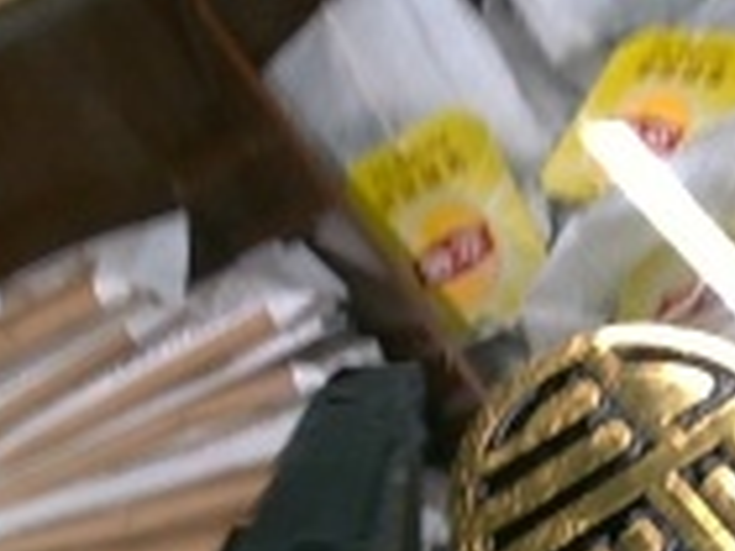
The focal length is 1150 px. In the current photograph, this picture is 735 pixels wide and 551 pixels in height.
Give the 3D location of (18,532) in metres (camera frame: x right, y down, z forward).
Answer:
(-0.043, 0.032, 0.147)

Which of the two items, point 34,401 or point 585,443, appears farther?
point 34,401

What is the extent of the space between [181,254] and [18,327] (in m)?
0.028

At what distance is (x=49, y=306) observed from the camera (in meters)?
0.170

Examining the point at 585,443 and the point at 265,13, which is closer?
the point at 585,443

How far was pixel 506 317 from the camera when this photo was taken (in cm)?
16.8

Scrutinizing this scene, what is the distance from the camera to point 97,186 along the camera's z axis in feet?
0.651

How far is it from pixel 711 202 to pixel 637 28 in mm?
48

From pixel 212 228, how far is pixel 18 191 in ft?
0.099

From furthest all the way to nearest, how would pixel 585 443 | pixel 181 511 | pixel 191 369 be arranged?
pixel 191 369
pixel 181 511
pixel 585 443

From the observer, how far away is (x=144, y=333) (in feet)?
0.556

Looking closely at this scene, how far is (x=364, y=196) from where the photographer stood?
18.1 cm

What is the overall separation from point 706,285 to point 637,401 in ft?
0.183

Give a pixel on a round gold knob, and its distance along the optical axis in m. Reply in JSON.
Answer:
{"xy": [653, 516], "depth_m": 0.085}

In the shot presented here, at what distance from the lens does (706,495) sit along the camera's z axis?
0.085 meters

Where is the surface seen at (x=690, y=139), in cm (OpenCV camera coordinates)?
(4.5, -1.9, 15.5)

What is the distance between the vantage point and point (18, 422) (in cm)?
16.4

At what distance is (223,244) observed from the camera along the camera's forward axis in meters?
0.190
